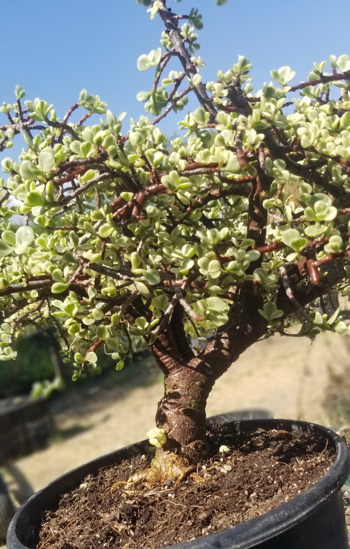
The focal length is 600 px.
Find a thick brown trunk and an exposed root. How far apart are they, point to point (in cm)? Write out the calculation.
Thick brown trunk: at (202, 382), depth ~ 55.7 cm
Exposed root: at (162, 469), depth ~ 54.8 cm
Difference across the image ~ 8.6 cm
Depth difference = 55.7 - 54.8 = 0.9 cm
Straight-line distance = sqrt(difference across the image**2 + depth difference**2) = sqrt(8.6**2 + 0.9**2) = 8.6 cm
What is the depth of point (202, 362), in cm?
55.8
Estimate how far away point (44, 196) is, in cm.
41.1
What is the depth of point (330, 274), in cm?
51.9
